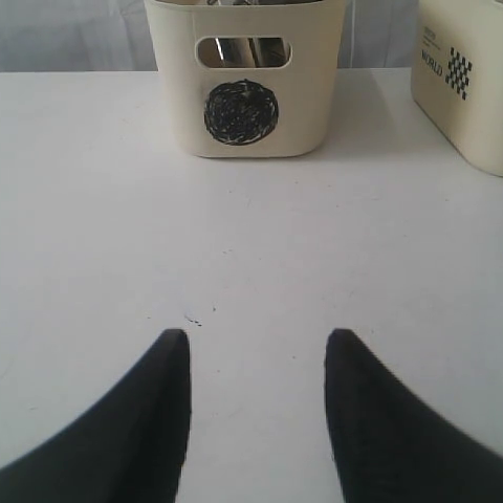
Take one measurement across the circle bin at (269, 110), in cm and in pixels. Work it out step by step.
Physical size ≈ 15.4 cm
Edge pixels: (161, 78), (334, 78)
Size in the image = 334 − 161 = 173 px
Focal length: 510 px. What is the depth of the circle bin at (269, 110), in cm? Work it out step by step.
Depth = focal length × physical size / size in the image = 510 × 15.4 / 173 = 45.4 cm
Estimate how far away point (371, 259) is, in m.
0.379
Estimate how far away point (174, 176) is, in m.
0.480
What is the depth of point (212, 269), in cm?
37.2
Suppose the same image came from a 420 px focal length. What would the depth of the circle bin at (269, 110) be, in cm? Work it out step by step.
Depth = focal length × physical size / size in the image = 420 × 15.4 / 173 = 37.4 cm
